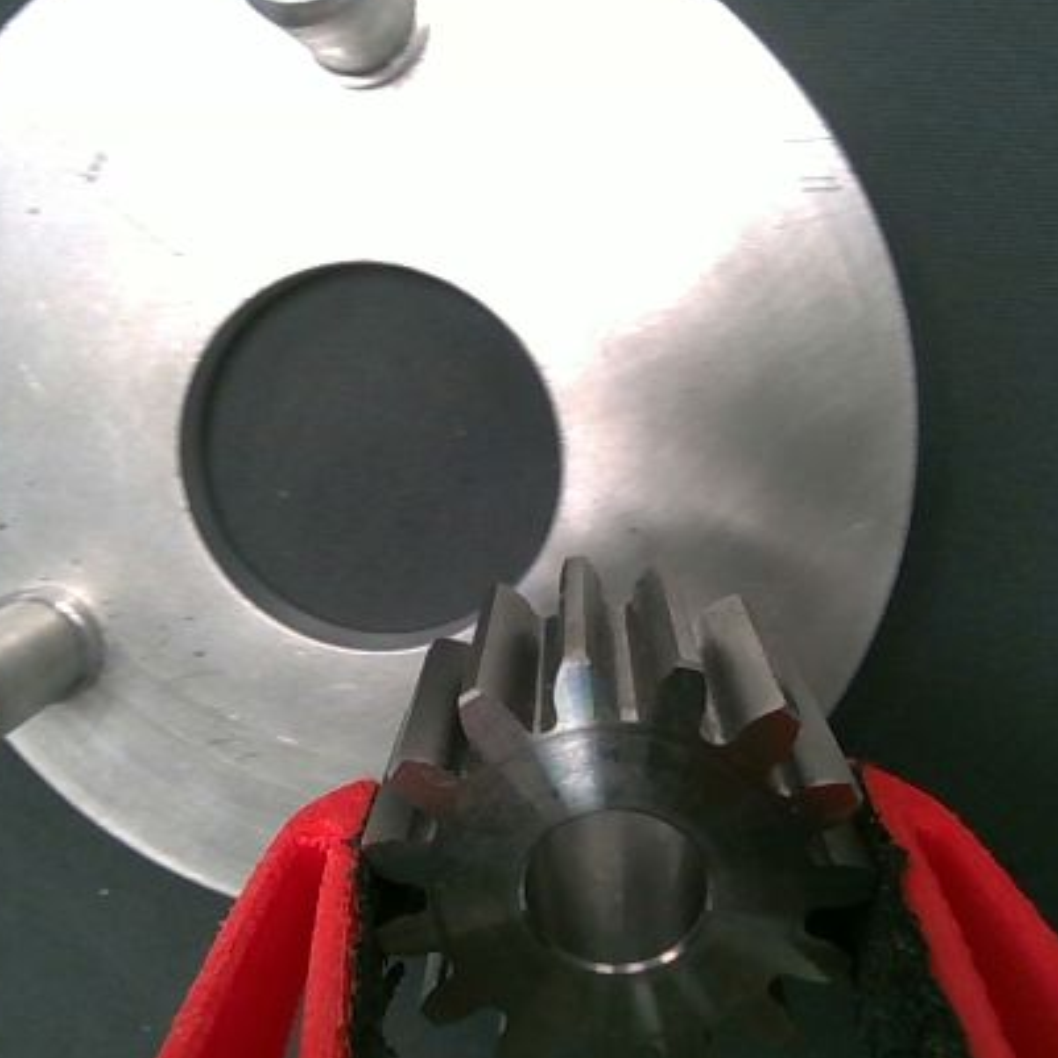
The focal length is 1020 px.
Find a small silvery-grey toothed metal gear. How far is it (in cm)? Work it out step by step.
Position in the image: (618, 803)
Edges: (394, 750), (842, 906)
Size in the image = √((842 - 394)² + (906 - 750)²) = 474 px
Real size ≈ 3.8 cm
Distance from the camera = focal length × real size / size in the image = 1020 × 3.8 / 474 = 8.2 cm
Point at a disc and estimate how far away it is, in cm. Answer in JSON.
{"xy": [594, 156], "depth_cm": 11.7}
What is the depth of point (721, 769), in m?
0.078
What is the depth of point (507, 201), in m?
0.119
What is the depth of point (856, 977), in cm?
8.5
